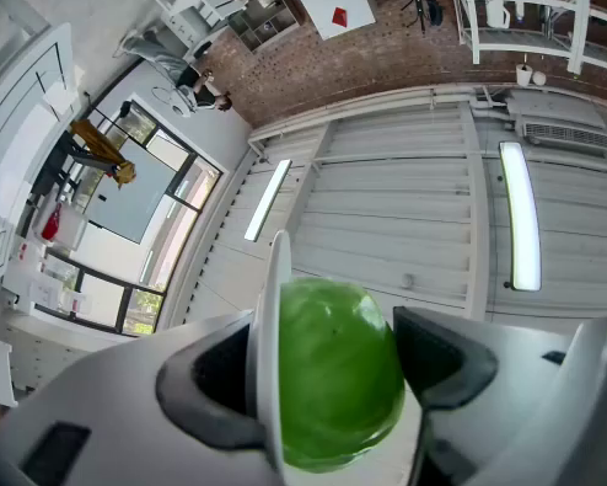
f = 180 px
- Pixel <205, 294> or pixel <476, 214>, which one's closer?
- Pixel <476, 214>
- Guess how far pixel <180, 284> is from the lens. Use m.
- 3.01 meters
- From the camera's point of view, is pixel <461, 113> or pixel <172, 295> farther away?
- Pixel <172, 295>
- What is the depth value of pixel <392, 297>? Use m.
- 1.42 meters
- depth from camera for pixel <225, 254>
Use m.
- 2.92 meters
- From pixel <180, 284>, how far is pixel <172, 295>? Use m.
- 0.23 meters
